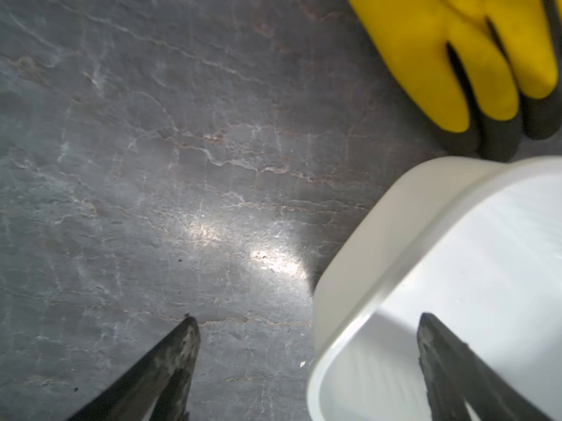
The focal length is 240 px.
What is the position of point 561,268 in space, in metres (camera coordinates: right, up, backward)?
(0.203, -0.040, -0.150)

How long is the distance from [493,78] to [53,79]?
0.669ft

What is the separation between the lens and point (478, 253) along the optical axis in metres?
0.148

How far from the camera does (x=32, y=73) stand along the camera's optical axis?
12.1cm

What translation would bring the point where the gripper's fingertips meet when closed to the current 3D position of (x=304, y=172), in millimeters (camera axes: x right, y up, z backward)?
(4, 69, -42)

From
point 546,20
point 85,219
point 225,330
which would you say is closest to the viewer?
point 546,20

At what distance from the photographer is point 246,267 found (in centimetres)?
16.1

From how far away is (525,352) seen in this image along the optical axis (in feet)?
0.582

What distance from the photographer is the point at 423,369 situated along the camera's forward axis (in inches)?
3.51

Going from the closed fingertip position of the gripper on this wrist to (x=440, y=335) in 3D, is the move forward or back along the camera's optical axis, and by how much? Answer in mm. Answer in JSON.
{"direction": "back", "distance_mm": 18}

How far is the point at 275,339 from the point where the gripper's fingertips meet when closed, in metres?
0.101

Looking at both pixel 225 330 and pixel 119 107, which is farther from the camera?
pixel 225 330

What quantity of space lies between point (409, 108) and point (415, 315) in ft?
0.450

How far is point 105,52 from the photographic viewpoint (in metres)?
0.117

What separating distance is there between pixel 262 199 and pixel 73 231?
11.1 cm

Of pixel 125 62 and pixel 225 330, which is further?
pixel 225 330

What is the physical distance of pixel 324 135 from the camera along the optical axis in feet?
0.427

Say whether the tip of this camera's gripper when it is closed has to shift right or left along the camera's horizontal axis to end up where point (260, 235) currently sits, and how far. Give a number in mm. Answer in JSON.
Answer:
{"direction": "left", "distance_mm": 23}

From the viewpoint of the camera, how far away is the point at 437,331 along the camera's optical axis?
0.080 meters

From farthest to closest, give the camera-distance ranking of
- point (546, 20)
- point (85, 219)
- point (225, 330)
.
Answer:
point (225, 330), point (85, 219), point (546, 20)

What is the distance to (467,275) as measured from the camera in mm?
156

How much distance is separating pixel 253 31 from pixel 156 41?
45mm

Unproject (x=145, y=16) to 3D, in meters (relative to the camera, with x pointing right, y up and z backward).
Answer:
(-0.060, 0.082, -0.112)

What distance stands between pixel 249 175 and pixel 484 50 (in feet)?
0.410

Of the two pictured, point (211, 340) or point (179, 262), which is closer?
point (179, 262)

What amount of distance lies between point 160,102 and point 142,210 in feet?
0.192

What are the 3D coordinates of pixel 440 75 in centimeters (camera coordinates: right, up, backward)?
(7.4, 5.8, -10.0)
